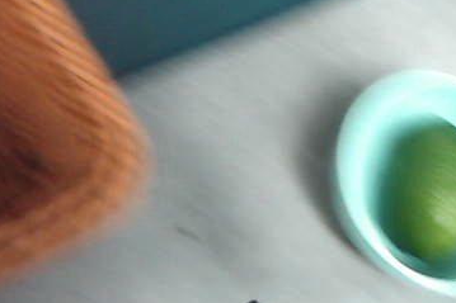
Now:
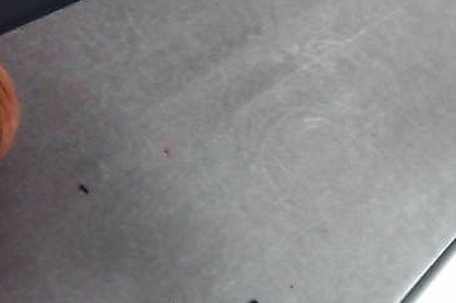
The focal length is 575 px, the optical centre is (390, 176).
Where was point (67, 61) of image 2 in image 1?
[180, 109]
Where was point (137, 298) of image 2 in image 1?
out of view
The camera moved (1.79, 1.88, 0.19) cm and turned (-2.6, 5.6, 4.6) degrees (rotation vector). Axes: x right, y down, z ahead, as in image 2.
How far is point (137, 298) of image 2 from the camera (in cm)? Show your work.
Match in image 1: out of view, so can't triangulate
Depth by eye ≈ 27.3 cm
